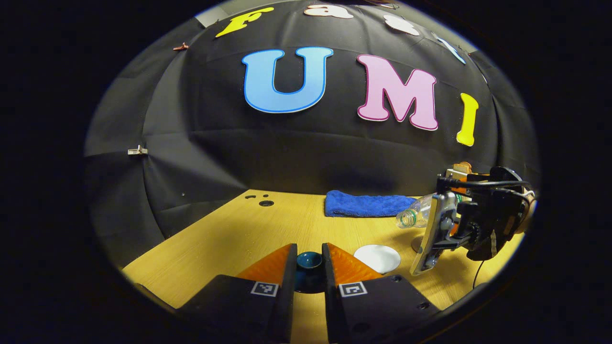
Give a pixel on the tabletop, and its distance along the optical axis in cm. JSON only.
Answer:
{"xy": [239, 233], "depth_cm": 31.1}

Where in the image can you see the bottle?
(414,216)

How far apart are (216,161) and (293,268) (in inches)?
24.04

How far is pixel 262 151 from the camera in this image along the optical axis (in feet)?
1.742

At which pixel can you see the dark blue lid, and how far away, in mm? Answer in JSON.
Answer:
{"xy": [308, 260], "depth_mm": 113}

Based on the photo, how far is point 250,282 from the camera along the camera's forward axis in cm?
6.2

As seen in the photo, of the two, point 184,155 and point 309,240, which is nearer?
point 309,240

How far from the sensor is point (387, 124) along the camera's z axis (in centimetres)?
42.6

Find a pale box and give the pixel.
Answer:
[459, 173]

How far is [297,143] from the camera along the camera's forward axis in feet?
1.634

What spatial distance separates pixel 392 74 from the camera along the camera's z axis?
347mm

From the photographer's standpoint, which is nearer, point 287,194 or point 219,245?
point 219,245

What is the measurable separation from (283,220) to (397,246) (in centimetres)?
30.5

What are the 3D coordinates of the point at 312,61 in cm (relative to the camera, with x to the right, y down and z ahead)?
(2.1, -42.3, 36.8)

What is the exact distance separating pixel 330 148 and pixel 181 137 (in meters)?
0.613

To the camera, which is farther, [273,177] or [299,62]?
[273,177]

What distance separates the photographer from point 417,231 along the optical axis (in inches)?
11.76

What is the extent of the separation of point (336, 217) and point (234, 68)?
2.253 feet

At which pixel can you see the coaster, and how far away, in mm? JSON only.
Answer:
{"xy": [417, 245], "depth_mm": 236}

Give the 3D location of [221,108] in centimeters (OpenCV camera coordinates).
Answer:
(-31.2, -27.4, 44.8)

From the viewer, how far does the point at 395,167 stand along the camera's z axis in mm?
486

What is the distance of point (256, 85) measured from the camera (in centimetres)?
40.2

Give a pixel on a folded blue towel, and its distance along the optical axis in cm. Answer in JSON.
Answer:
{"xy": [366, 206], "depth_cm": 46.1}
